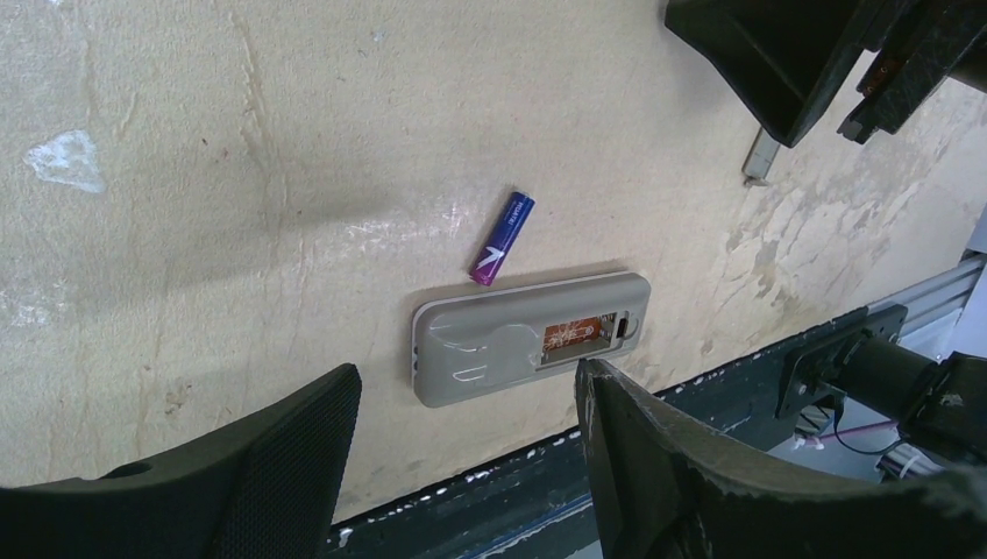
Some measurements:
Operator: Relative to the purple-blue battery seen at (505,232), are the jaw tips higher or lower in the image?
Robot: lower
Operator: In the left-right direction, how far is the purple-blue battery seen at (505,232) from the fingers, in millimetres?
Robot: 10 millimetres right
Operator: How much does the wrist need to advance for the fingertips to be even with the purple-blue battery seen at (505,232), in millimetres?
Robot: 80 millimetres
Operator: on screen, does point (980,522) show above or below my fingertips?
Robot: below
